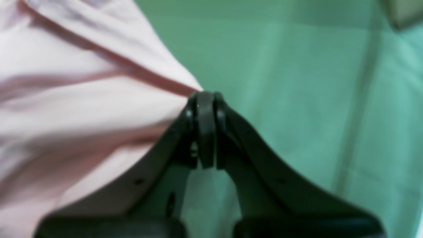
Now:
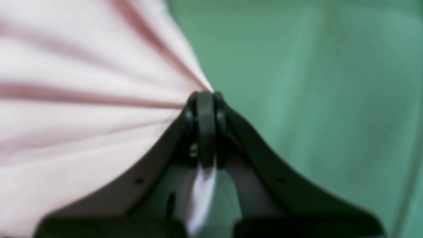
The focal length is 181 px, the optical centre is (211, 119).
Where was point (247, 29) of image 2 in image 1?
[246, 37]
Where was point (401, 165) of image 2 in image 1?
[347, 144]
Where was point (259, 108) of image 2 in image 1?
[251, 92]
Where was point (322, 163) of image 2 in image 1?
[292, 136]
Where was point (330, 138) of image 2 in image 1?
[298, 119]
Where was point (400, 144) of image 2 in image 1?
[347, 130]
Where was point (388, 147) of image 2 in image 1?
[338, 131]
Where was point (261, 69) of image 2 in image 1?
[254, 65]
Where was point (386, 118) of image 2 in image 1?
[337, 110]
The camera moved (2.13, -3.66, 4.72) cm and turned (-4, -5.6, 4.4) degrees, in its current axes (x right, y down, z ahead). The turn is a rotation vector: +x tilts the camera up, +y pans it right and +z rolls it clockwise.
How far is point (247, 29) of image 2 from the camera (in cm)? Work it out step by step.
Match in image 1: (246, 37)
Lens distortion: small
With the camera's turn undone = (246, 37) rotated by (4, 5.6, -4.4) degrees = (259, 16)
Parallax in y = 16 - 29 = -13 px
Pixels from centre = 16 - 119 = -103 px
Depth = (focal length × move down - pixels from centre × move ahead) / parallax = (181 × (-3.66) - (-103) × 4.72) / (-13) = (-662.46 - (-486.16)) / (-13) = -176.3 / (-13) = 13.6 cm
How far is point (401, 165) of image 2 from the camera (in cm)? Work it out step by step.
Match in image 1: (347, 144)
Lens distortion: small
With the camera's turn undone = (347, 144) rotated by (4, 5.6, -4.4) degrees = (377, 121)
Parallax in y = 121 - 165 = -44 px
Pixels from centre = 121 - 119 = 2 px
Depth = (focal length × move down - pixels from centre × move ahead) / parallax = (181 × (-3.66) - 2 × 4.72) / (-44) = (-662.46 - 9.44) / (-44) = -671.9 / (-44) = 15.3 cm
